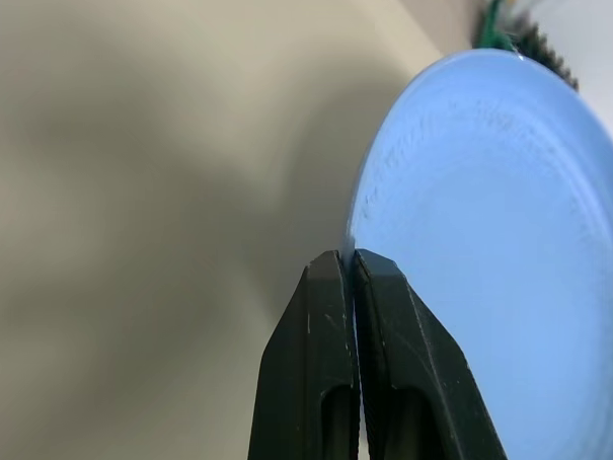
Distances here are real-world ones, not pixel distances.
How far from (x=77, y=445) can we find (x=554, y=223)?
20.4 cm

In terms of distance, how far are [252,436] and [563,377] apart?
6.69 inches

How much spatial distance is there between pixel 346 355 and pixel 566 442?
0.505 feet

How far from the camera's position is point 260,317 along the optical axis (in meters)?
0.127

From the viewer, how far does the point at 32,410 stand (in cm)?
8.8

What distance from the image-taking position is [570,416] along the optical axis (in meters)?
0.166

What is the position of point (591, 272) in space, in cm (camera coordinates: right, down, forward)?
(14.0, 2.1, 19.3)

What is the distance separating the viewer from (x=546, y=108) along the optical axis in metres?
0.176

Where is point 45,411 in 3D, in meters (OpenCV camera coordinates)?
(-0.059, 0.041, 0.089)

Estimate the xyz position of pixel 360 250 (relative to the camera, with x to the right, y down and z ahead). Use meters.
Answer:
(0.013, 0.005, 0.098)

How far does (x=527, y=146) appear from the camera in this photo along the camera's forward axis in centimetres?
18.0

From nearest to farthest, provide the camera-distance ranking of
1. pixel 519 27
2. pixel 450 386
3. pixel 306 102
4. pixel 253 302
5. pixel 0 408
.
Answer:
1. pixel 450 386
2. pixel 0 408
3. pixel 253 302
4. pixel 306 102
5. pixel 519 27

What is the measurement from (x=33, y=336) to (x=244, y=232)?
0.065 metres

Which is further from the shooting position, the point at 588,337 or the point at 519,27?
the point at 519,27

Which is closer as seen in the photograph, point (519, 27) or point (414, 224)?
point (414, 224)

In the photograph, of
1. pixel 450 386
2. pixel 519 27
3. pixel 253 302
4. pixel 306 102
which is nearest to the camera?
pixel 450 386

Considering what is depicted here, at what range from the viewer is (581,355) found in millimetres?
179

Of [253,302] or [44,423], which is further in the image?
[253,302]

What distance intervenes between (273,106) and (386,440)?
12.9 cm

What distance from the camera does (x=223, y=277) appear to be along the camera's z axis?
0.409ft

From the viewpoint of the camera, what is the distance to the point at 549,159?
0.612ft

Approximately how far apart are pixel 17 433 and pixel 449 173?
0.500 ft

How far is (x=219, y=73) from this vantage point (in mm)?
149
